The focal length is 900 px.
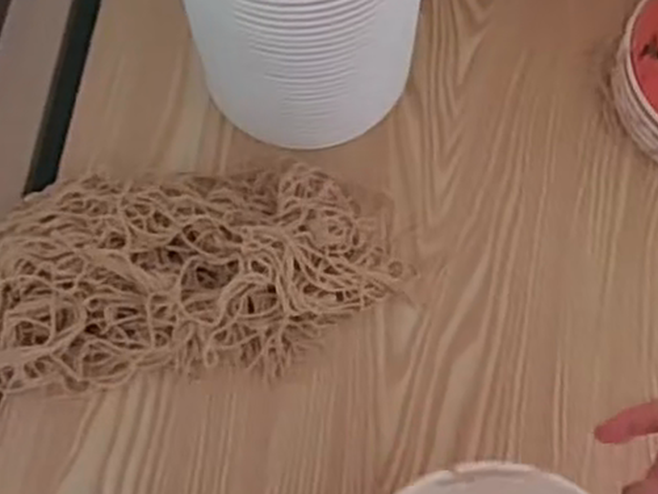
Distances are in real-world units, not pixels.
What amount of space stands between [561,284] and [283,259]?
21.2cm

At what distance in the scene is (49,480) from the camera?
0.624 metres

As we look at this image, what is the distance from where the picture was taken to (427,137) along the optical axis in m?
0.700

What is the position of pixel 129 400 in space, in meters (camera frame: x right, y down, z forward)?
(-0.141, 0.108, 0.635)

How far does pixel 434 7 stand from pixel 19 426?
1.487 ft

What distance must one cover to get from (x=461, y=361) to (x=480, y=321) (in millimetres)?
33

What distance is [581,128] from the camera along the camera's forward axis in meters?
0.698

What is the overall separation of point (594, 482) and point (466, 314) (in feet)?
0.473

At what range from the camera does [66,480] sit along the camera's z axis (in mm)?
623

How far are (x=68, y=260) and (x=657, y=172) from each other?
1.449 ft

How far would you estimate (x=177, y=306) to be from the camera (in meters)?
0.603

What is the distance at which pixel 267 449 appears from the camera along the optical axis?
2.058 feet

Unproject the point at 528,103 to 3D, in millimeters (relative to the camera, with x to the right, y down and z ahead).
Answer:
(157, -113, 705)

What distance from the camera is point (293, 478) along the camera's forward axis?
0.622 meters

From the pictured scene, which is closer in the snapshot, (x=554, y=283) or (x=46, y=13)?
(x=554, y=283)

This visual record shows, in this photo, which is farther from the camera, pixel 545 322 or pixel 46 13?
pixel 46 13

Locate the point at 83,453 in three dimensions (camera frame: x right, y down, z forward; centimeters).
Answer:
(-17.2, 14.5, 62.7)

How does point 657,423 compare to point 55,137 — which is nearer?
point 657,423

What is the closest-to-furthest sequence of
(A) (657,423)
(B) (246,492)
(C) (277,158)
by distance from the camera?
(A) (657,423) < (B) (246,492) < (C) (277,158)

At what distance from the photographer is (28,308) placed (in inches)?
24.18

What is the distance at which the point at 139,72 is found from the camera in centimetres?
71.9

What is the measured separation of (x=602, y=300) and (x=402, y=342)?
15.0cm

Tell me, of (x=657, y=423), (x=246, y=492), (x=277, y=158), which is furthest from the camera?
(x=277, y=158)
